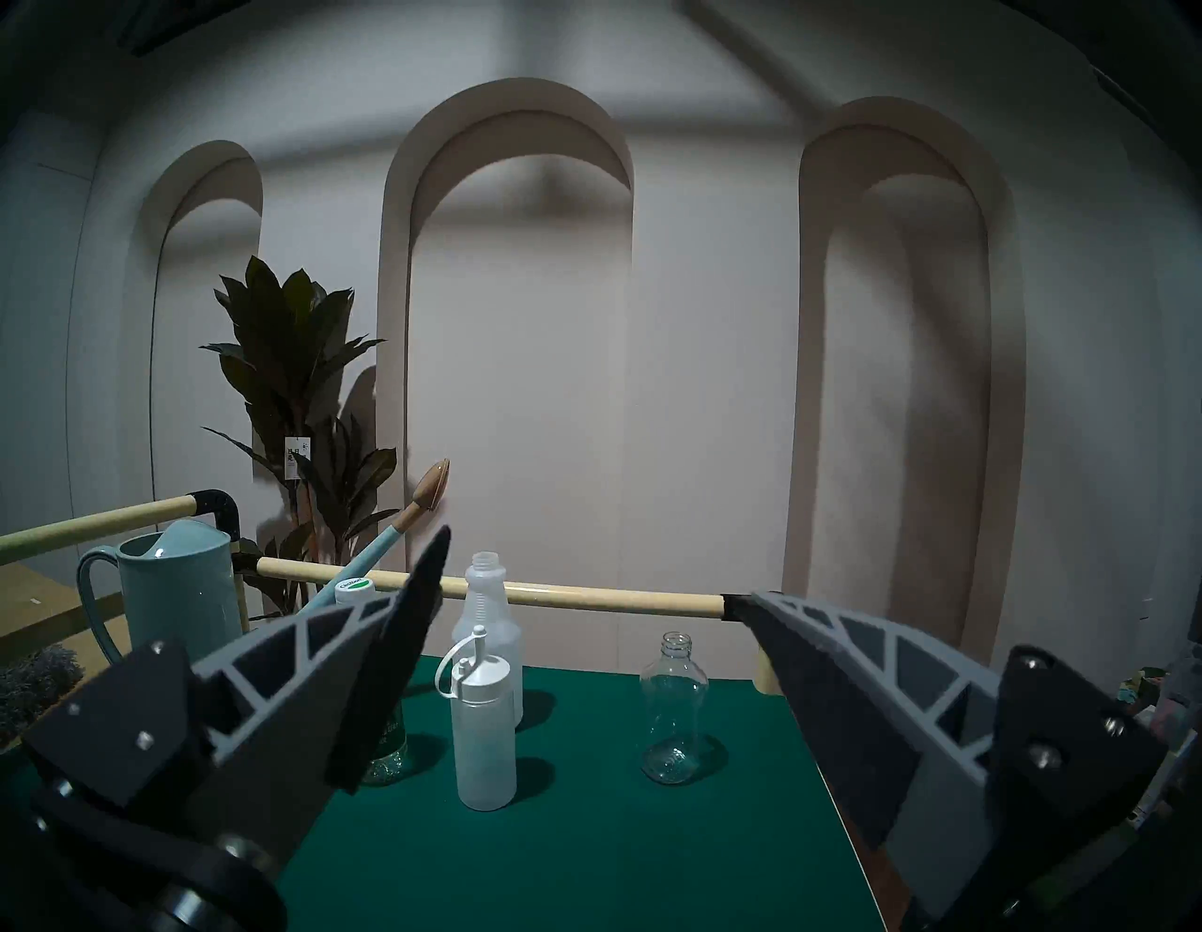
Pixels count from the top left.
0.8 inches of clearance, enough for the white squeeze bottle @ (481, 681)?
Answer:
no
